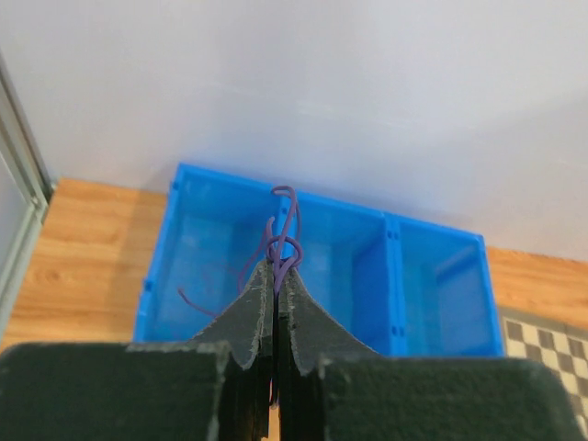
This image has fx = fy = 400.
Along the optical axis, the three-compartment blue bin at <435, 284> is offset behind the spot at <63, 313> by 17.9 cm.
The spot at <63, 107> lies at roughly 45.6 cm from the camera.
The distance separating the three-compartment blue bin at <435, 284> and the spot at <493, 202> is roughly 16.0 cm.
